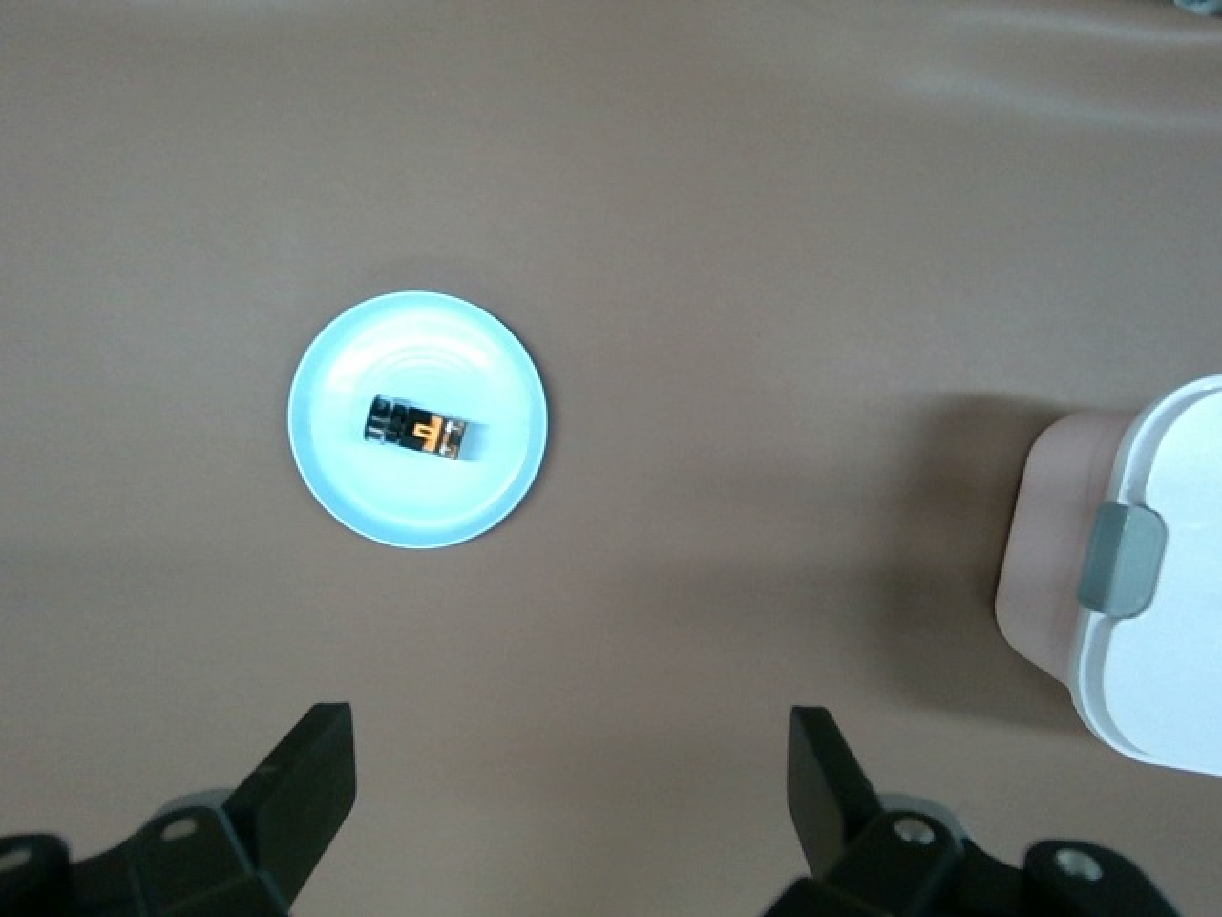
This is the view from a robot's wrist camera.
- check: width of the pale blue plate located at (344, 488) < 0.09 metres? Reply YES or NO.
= NO.
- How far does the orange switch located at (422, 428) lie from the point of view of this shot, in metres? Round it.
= 0.52
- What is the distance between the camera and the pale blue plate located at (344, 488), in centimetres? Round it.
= 55
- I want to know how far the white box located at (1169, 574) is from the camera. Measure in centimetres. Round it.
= 43
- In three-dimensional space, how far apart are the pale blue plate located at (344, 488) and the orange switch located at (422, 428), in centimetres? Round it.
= 8
